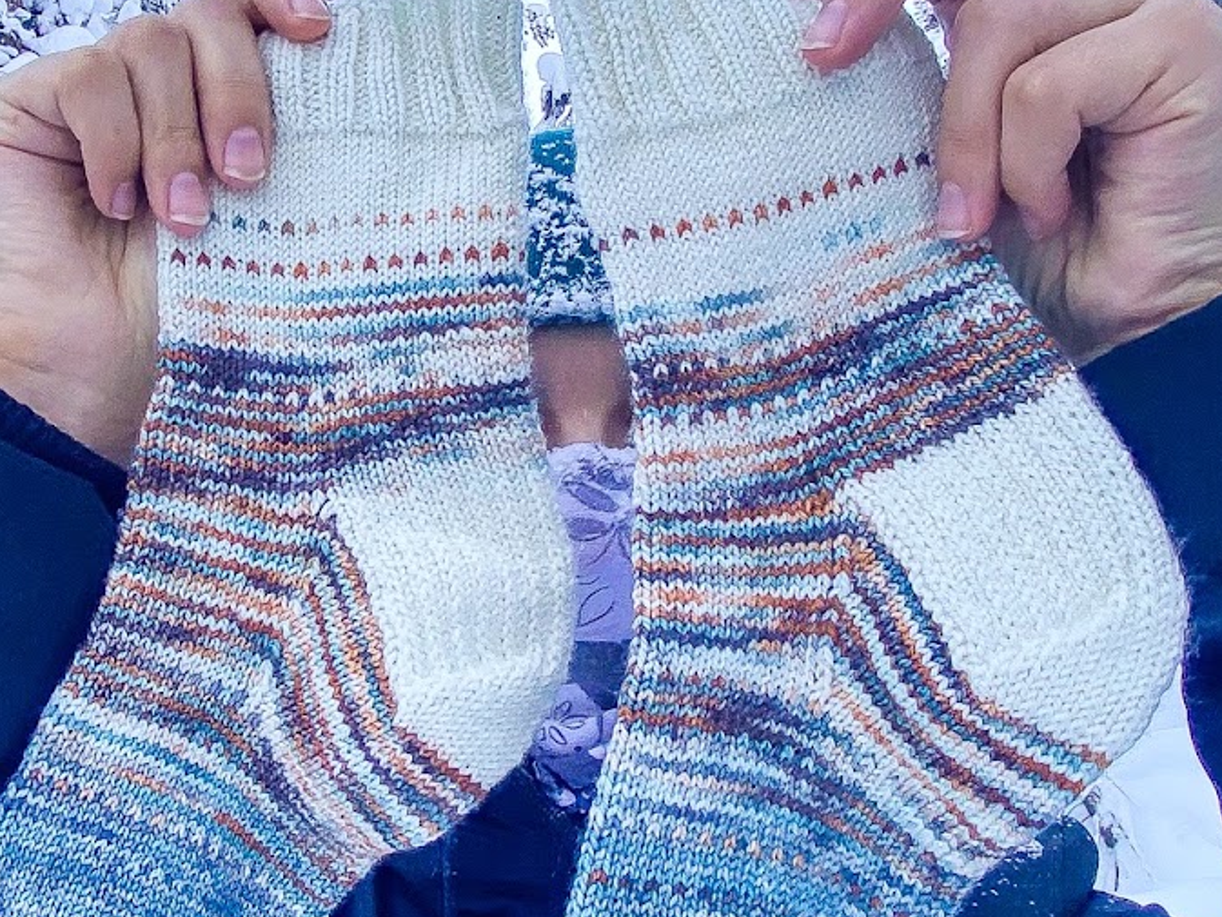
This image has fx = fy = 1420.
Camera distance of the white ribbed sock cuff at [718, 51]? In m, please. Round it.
around 0.36 m

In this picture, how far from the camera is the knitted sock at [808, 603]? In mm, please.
around 357 mm

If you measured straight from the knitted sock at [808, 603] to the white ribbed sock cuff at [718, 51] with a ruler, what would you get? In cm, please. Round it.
around 14 cm

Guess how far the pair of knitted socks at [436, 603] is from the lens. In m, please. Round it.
around 0.37 m

